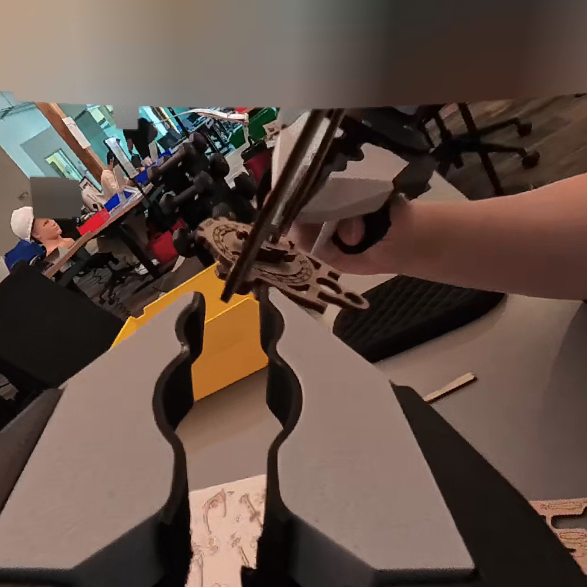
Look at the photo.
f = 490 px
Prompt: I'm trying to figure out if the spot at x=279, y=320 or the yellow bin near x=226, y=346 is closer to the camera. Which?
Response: spot at x=279, y=320

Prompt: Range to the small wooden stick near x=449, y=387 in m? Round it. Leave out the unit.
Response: 0.43

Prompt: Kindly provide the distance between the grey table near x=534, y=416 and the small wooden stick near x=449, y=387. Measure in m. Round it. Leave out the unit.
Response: 0.07

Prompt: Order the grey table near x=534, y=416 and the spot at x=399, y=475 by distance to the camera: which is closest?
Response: spot at x=399, y=475

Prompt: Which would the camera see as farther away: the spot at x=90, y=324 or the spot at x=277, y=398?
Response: spot at x=90, y=324

